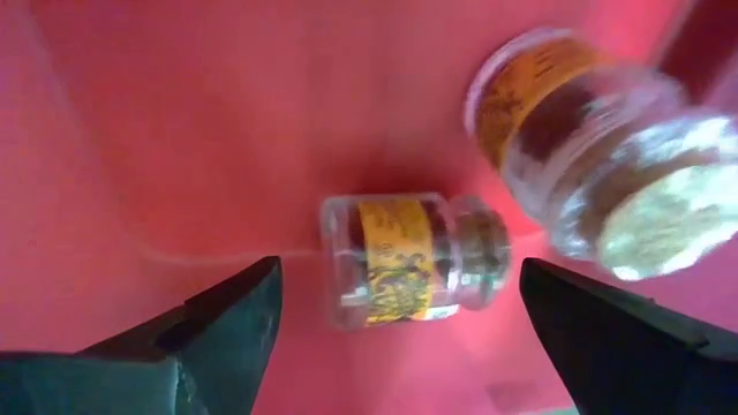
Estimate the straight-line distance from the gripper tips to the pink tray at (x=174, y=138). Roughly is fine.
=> Estimated at 8 centimeters.
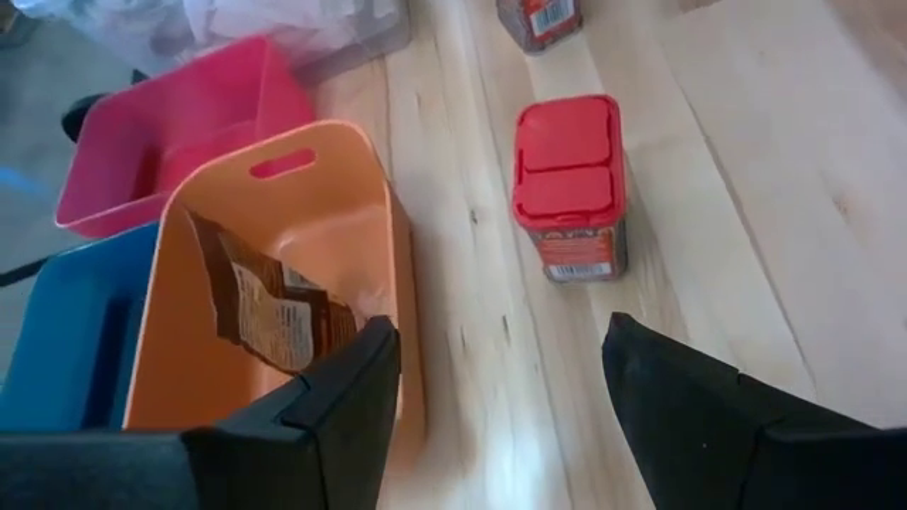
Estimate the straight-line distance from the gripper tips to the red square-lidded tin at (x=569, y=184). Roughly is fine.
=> Estimated at 12 centimeters.
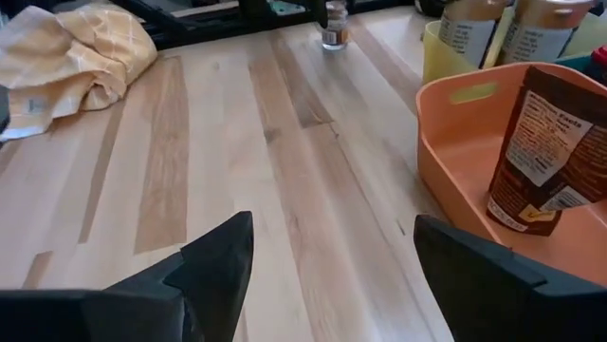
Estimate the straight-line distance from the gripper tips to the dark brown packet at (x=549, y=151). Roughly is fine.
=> Estimated at 18 centimeters.
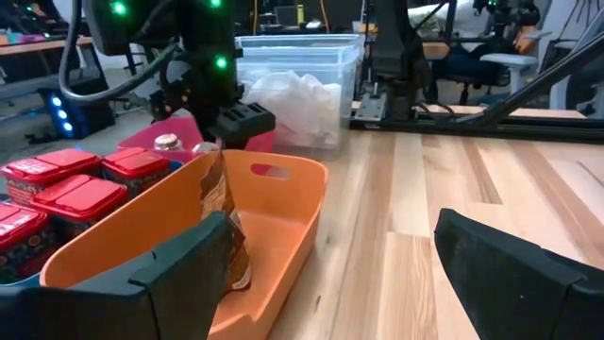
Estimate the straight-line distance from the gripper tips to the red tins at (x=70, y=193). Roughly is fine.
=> Estimated at 27 centimeters.
